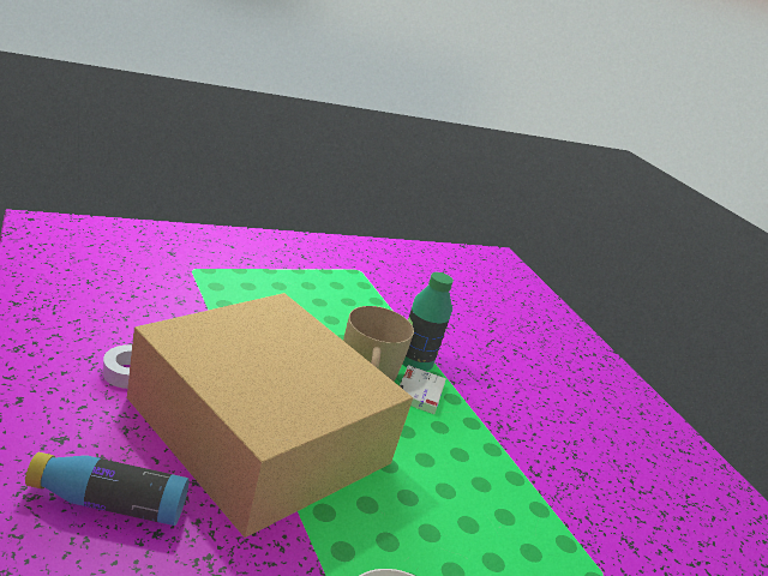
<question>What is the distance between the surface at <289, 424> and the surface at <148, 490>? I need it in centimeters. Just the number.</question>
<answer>13</answer>
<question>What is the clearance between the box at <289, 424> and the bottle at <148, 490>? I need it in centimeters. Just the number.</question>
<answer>2</answer>
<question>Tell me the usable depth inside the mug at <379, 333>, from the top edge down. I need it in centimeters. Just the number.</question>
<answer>7</answer>
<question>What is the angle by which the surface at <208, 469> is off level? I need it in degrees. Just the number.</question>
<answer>90</answer>
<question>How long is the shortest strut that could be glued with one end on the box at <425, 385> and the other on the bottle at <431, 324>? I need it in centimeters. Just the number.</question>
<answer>1</answer>
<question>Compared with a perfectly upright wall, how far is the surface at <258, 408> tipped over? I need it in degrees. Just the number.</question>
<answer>90</answer>
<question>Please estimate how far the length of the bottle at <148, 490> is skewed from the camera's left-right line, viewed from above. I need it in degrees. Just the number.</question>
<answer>3</answer>
